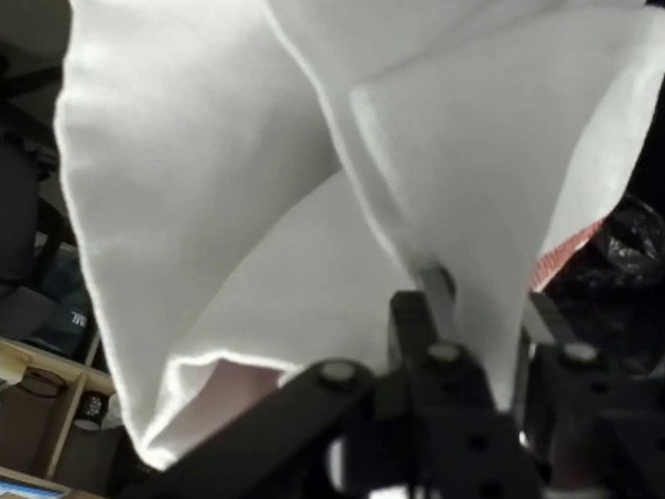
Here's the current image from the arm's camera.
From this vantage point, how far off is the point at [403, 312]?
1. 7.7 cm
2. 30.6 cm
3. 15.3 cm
3

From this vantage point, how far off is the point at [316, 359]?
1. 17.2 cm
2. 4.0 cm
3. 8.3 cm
1

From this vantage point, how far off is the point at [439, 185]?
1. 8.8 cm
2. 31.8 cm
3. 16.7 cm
3

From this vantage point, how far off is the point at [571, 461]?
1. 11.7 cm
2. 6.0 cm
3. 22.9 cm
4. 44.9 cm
1

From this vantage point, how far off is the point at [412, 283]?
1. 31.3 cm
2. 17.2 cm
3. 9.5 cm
2

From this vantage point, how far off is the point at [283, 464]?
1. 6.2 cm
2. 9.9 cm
2

